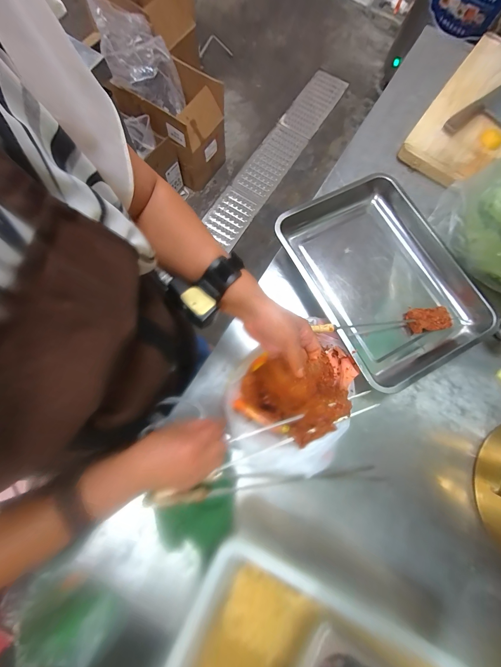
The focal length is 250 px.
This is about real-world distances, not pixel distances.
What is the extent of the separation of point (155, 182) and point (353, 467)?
0.537 m

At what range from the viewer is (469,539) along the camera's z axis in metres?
0.429

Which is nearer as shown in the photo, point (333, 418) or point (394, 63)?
point (333, 418)

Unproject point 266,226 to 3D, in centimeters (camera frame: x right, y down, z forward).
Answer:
(9.7, -65.3, 151.7)

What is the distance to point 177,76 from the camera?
3.849 feet

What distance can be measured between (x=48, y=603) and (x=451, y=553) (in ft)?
3.565

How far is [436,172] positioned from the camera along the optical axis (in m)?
0.566

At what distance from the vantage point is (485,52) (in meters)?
0.662

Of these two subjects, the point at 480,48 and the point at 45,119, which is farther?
the point at 480,48

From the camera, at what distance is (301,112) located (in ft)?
5.489

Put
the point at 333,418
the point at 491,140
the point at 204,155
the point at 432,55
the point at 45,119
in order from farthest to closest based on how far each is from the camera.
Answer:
the point at 204,155 > the point at 432,55 > the point at 491,140 > the point at 333,418 > the point at 45,119

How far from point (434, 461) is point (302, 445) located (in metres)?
0.268

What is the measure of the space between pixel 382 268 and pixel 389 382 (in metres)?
0.241

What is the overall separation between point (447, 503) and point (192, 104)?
69.21 inches

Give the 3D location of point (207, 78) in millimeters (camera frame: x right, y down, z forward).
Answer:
(-199, -1178, 1148)

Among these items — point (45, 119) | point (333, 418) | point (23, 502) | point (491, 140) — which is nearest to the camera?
point (45, 119)

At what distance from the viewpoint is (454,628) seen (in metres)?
0.408

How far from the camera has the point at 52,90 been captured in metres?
0.168

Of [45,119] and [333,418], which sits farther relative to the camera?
[333,418]

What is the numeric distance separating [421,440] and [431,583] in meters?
0.225

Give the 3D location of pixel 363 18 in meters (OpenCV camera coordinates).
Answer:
(0.789, -2.198, 1.734)

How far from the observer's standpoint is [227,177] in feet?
4.949

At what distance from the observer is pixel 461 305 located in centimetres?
50.0
